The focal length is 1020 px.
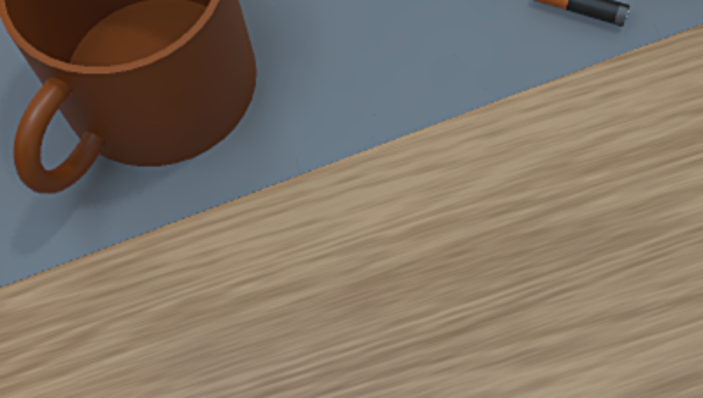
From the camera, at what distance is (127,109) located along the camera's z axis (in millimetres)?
407

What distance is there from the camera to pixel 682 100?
1.481 ft

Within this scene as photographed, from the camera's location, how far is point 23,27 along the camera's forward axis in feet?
1.373

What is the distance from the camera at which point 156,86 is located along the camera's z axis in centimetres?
39.7

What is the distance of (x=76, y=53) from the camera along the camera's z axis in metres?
0.476
